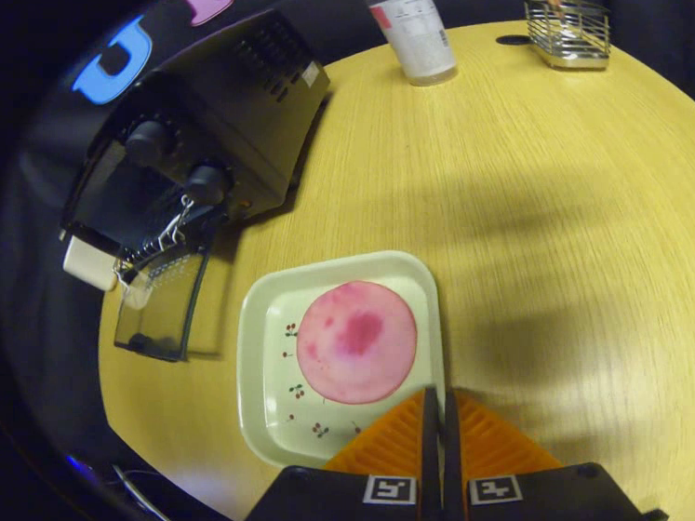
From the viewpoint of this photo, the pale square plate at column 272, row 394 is 20.7 cm away.
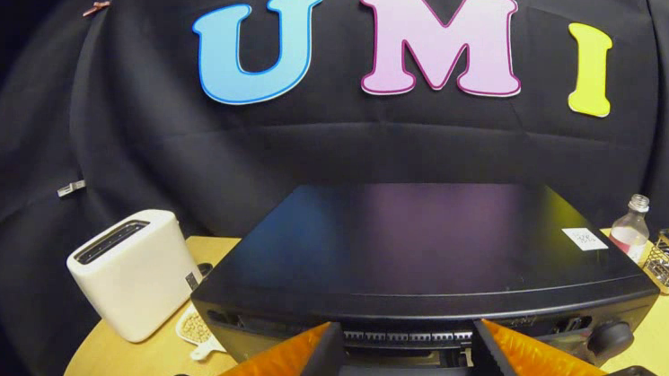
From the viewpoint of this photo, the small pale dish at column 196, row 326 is 35.7 cm away.
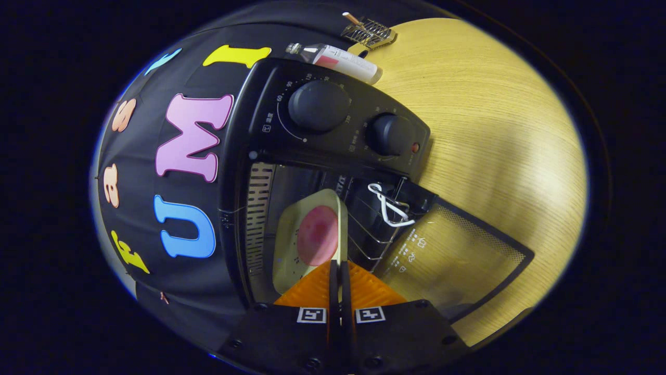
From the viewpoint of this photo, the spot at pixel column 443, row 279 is 13.6 cm away.
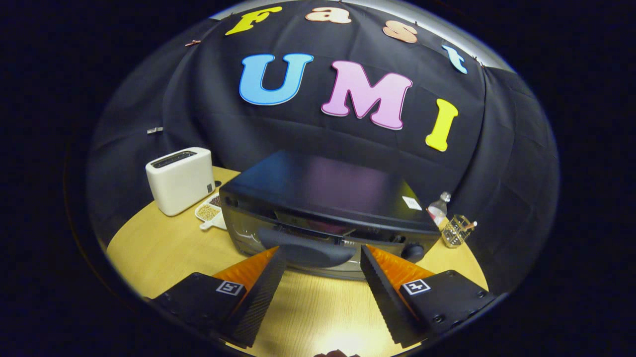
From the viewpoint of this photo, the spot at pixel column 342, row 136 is 70.1 cm away.
